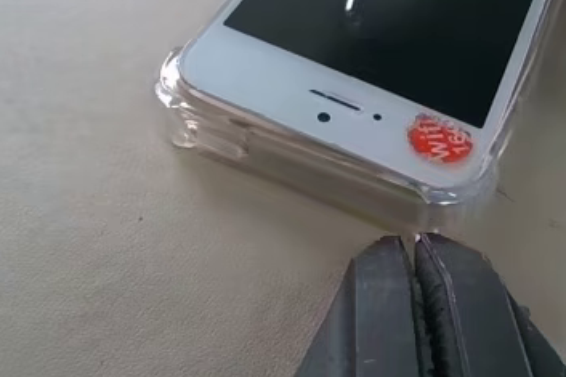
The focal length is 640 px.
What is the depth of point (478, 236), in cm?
11.1
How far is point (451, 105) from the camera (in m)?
0.110
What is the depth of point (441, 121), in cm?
10.8
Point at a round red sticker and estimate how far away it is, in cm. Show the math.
Position in the image: (444, 145)
Edge pixels: (409, 128), (467, 155)
Size in pixels = √((467 - 409)² + (155 - 128)²) = 64 px
Actual size ≈ 1.1 cm
Distance from the camera = focal length × actual size / size in pixels = 640 × 1.1 / 64 = 11.0 cm
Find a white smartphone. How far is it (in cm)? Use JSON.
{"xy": [392, 81], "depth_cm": 11.2}
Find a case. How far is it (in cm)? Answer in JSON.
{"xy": [202, 125], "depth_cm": 10.9}
